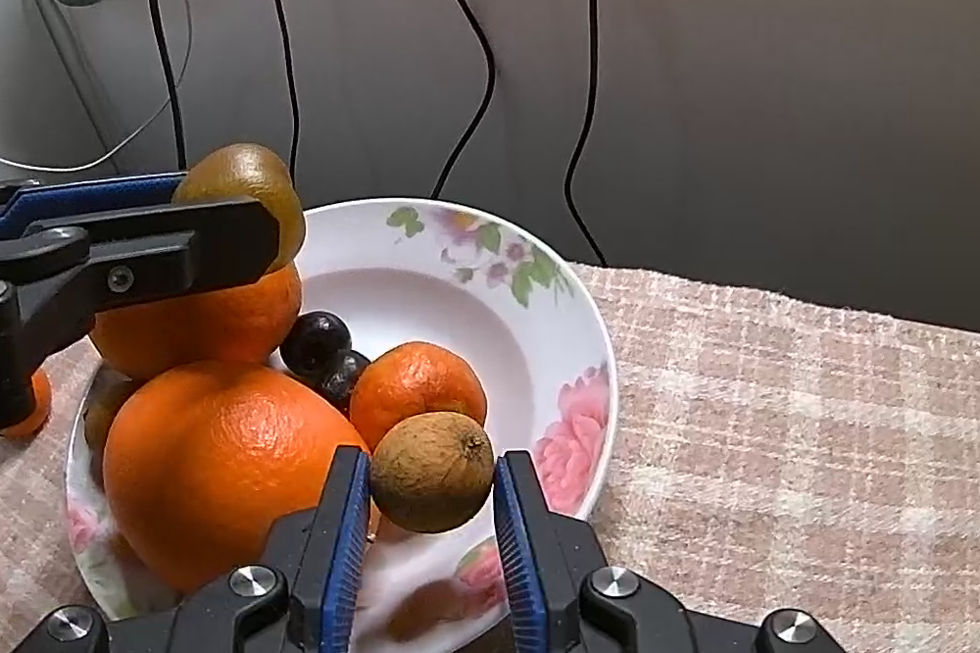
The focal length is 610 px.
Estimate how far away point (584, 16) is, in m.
0.28
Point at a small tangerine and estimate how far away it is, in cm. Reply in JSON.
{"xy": [417, 386], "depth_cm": 15.8}
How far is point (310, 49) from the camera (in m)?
0.37
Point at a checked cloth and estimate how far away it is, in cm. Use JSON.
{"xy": [860, 479], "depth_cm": 14.7}
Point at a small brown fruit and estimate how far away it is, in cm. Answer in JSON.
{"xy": [430, 469], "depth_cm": 11.2}
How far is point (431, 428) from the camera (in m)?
0.12
